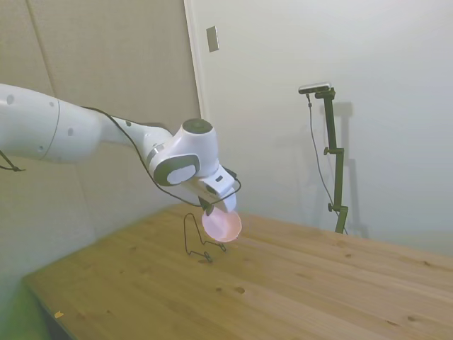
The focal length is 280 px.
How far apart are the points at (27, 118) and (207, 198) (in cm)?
47.2
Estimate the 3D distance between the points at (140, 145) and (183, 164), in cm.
13.0
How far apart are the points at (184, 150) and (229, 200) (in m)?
0.190
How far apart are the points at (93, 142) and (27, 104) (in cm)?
10.9
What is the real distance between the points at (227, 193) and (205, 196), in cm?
8.8
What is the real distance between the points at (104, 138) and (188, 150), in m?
0.182
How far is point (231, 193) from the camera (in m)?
0.725
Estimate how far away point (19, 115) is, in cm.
39.9
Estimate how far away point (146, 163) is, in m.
0.638
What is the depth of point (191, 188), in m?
0.812
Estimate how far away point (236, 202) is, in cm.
75.3
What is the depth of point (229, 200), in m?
0.725
